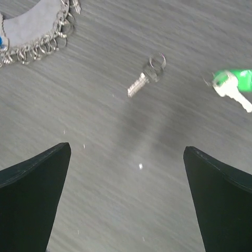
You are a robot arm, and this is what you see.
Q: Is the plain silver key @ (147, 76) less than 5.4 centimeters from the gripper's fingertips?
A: Nope
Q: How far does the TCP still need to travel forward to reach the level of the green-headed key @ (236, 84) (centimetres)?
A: 9.7 centimeters
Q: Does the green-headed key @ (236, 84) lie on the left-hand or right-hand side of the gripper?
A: Right
